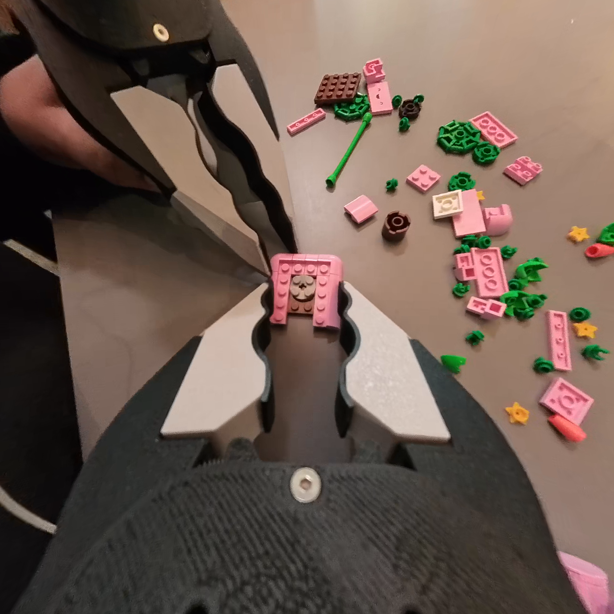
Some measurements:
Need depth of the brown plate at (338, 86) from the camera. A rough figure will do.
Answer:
The camera is 0.21 meters from the brown plate at (338, 86).
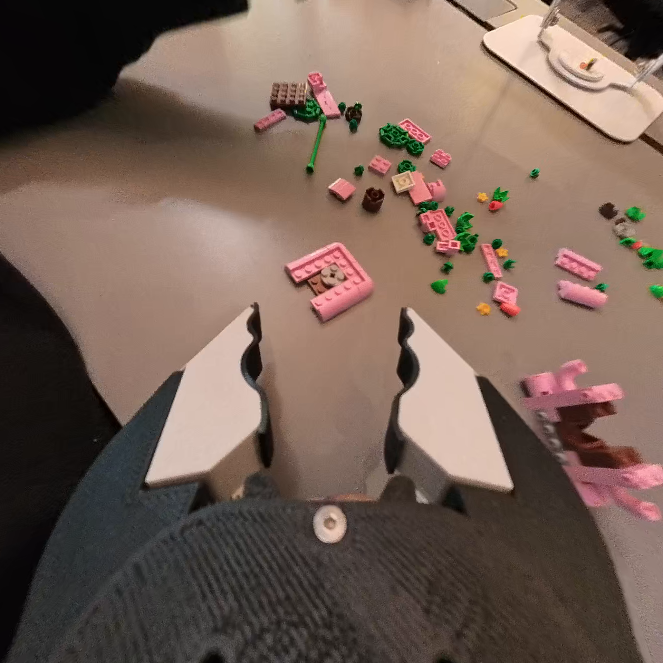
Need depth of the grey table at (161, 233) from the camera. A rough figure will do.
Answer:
The camera is 0.19 meters from the grey table at (161, 233).
